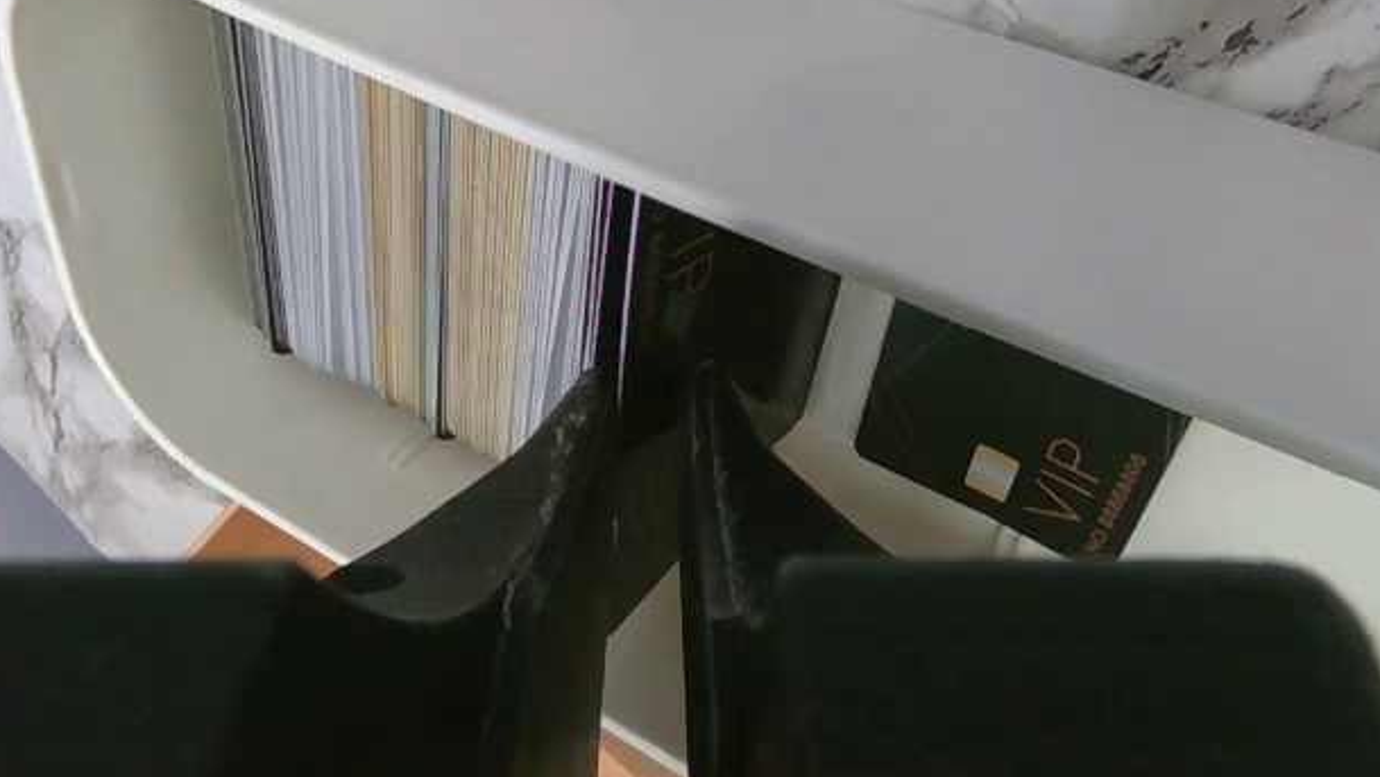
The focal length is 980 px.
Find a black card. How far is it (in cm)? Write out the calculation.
Pixel: (1018, 436)
Edge pixels: (872, 384), (1150, 495)
Apparent size = √((1150 - 872)² + (495 - 384)²) = 299 px
True size ≈ 5.3 cm
Distance from the camera = focal length · true size / apparent size = 980 · 5.3 / 299 = 17.4 cm
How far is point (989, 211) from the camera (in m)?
0.10
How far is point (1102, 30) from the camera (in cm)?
15.0
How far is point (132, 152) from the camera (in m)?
0.17
